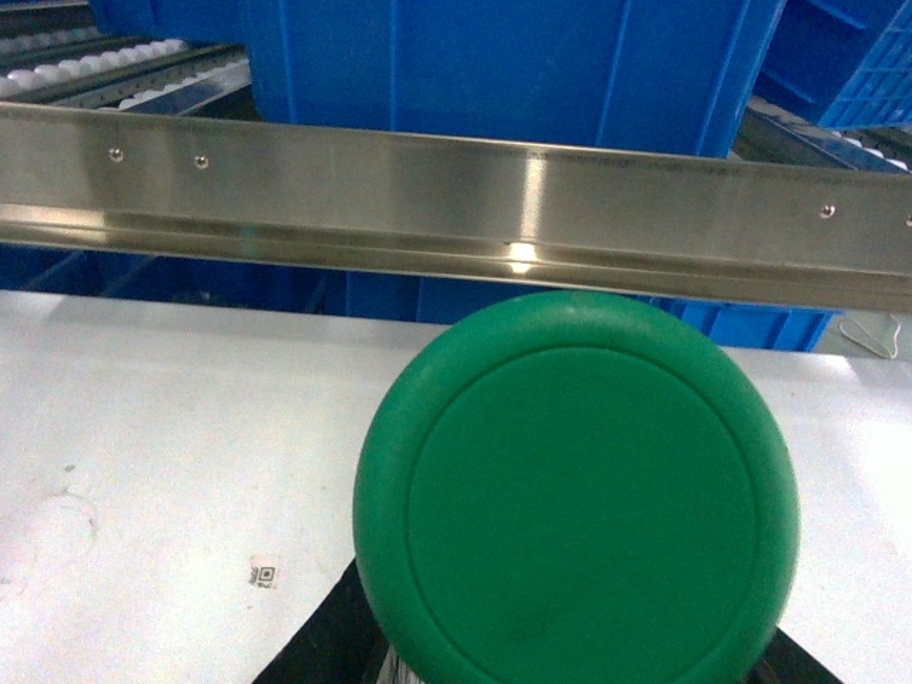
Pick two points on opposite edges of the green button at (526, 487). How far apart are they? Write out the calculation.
Actual size: about 5.1 cm
Endpoints: (355, 487), (795, 487)
Apparent size = 795 - 355 = 440 px
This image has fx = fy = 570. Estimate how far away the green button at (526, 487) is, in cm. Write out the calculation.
Depth = focal length * actual size / apparent size = 570 * 5.1 / 440 = 6.6 cm
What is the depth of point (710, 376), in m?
0.063
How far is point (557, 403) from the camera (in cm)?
6.3
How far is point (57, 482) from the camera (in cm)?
36.2
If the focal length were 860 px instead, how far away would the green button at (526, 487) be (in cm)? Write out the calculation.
Depth = focal length * actual size / apparent size = 860 * 5.1 / 440 = 10.0 cm
